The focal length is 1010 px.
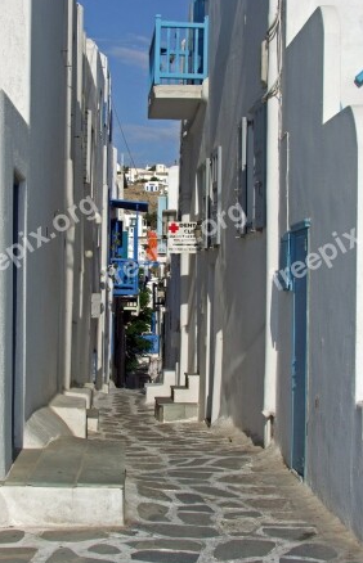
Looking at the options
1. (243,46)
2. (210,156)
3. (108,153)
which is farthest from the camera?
(108,153)

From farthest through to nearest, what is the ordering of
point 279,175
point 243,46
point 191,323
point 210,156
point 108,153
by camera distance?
point 108,153 → point 191,323 → point 210,156 → point 243,46 → point 279,175

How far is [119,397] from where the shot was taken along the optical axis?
22.1m

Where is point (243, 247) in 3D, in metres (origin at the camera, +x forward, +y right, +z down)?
(12.94, 0.80, -0.44)

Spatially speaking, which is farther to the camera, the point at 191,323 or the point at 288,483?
the point at 191,323

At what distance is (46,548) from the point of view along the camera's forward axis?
6.45 metres

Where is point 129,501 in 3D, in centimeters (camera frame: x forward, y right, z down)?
(794, -41, 174)

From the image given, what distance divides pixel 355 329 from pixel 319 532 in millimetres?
1438

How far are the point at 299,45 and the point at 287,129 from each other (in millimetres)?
967

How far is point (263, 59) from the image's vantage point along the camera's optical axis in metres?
11.2

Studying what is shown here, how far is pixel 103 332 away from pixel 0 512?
797 inches

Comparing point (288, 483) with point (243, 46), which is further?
point (243, 46)

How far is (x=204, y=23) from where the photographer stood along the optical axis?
17300mm

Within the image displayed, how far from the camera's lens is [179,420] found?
54.4 ft

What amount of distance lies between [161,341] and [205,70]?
25.4 meters

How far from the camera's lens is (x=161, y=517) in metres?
7.51

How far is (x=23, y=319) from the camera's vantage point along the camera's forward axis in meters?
8.59

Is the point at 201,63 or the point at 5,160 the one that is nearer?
the point at 5,160

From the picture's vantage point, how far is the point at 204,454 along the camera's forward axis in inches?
441

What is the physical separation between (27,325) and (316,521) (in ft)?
10.3

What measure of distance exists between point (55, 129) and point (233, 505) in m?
5.63

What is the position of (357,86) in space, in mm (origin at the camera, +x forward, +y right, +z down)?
(10733, 1873, -2079)

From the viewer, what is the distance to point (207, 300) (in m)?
16.7
